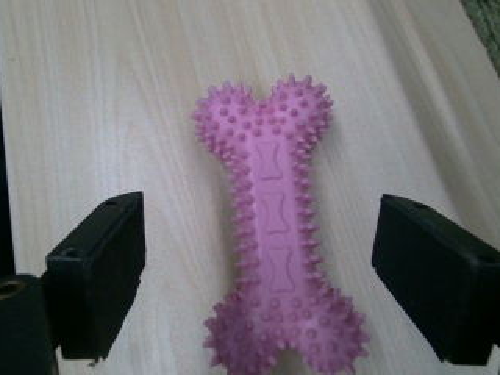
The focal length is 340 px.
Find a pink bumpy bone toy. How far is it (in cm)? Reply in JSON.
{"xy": [283, 311], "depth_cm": 11.8}
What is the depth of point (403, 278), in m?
0.09
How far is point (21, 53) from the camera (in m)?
0.19
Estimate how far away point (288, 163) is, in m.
0.13
